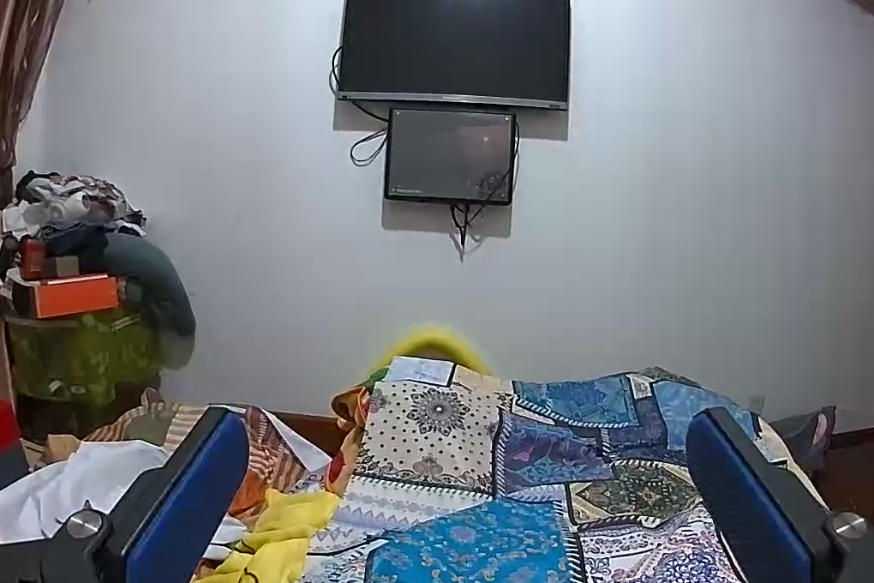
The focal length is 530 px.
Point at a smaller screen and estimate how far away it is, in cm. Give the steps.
Position in the image: (453, 155)
Edges: (387, 153), (513, 158)
Apparent size = √((513 - 387)² + (158 - 153)²) = 126 px
True size ≈ 39.4 cm
Distance from the camera = focal length × true size / apparent size = 530 × 39.4 / 126 = 165.7 cm
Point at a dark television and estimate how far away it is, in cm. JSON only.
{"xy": [453, 40], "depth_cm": 158.6}
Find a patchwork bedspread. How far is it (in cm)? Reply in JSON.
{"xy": [673, 575], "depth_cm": 41.5}
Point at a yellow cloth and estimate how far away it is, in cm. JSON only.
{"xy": [259, 575], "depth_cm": 50.8}
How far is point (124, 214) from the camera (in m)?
1.504
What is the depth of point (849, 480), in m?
1.589
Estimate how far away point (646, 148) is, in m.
1.702
